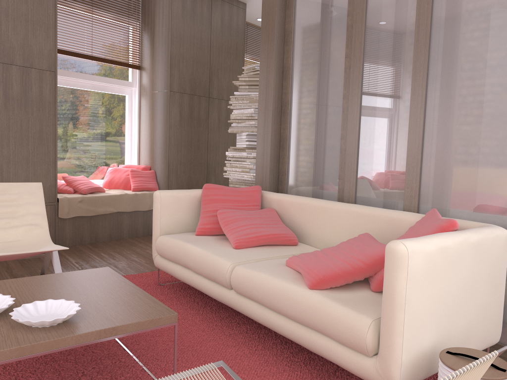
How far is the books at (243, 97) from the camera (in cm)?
515.0
